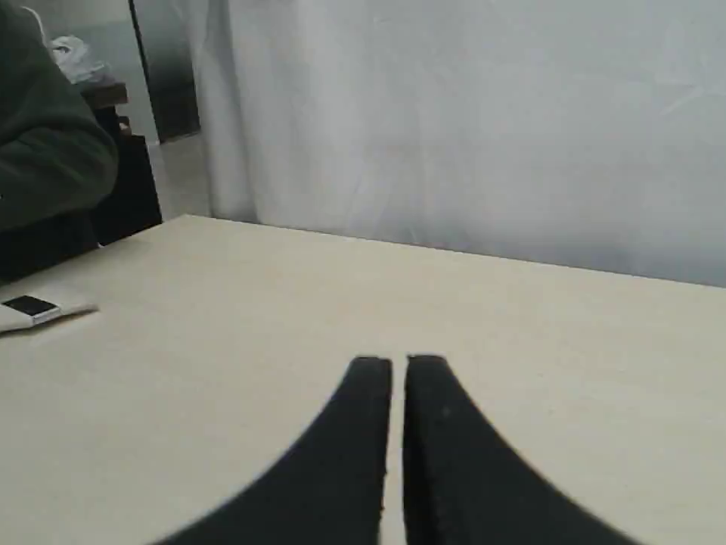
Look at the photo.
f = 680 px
Prompt: From this vantage point, how far off is the paintbrush at (26, 312)?
Response: Estimated at 73.1 centimetres.

Prompt: Compute the norm of the vector from the spot at pixel (206, 211) to the white curtain at (507, 113).
Response: They're about 62.3 centimetres apart.

Prompt: Give the depth of the spot at pixel (244, 296) relative to the camera.
Response: Around 74.7 centimetres.

Prompt: how far between the spot at pixel (659, 152) and the paintbrush at (26, 312)
Response: approx 67.0 centimetres

